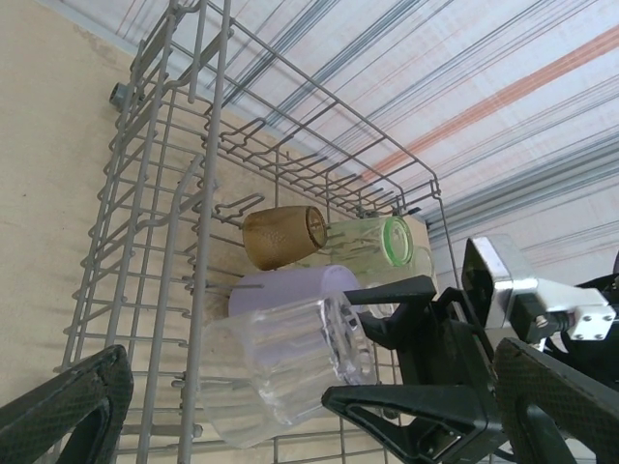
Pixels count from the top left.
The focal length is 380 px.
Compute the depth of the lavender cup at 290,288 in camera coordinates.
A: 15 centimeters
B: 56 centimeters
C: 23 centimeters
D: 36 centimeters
D

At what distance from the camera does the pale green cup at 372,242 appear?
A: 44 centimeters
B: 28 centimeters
A

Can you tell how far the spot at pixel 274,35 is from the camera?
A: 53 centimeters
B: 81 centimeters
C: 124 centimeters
A

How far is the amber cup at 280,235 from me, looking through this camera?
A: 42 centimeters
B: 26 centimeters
A

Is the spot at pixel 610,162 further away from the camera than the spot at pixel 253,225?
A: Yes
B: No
A

